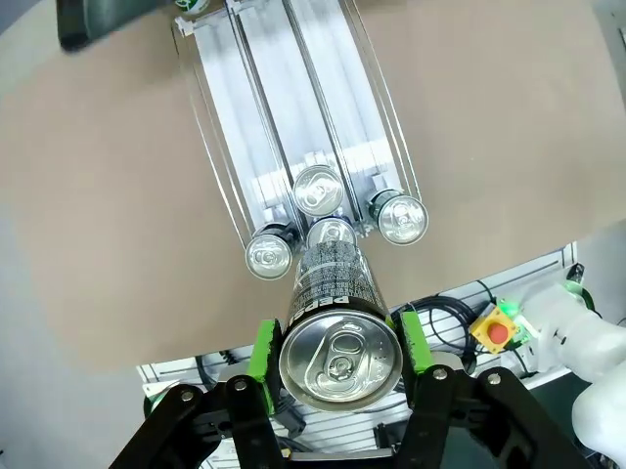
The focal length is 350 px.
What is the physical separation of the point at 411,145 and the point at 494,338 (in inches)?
15.17

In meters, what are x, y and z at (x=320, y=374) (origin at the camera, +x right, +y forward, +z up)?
(0.003, 0.129, -0.052)

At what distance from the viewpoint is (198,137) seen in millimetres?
480

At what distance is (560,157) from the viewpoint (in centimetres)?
46.4

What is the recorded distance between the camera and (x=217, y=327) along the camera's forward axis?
0.545 meters

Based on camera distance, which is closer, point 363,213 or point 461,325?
point 363,213

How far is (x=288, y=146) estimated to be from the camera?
1.554 feet

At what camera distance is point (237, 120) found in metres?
0.469

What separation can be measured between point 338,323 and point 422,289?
0.422 m

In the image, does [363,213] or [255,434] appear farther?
[363,213]

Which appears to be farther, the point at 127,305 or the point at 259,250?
the point at 127,305

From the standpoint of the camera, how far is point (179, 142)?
48.2 cm

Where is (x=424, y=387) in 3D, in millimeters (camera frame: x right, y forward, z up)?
(34, 96, -44)

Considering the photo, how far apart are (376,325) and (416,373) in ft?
0.082

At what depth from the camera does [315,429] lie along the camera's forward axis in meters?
0.747

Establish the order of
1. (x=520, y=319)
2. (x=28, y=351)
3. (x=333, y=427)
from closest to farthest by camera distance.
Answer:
1. (x=520, y=319)
2. (x=333, y=427)
3. (x=28, y=351)

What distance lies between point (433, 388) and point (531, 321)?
26.36 inches

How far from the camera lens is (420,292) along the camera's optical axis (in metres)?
0.519

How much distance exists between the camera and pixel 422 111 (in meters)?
0.461

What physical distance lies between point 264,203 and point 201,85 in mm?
199

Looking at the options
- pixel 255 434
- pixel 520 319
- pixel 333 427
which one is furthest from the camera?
pixel 333 427

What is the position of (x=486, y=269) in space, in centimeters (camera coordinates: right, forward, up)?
(27.2, 50.8, -4.7)

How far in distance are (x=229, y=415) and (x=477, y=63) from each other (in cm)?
53.9
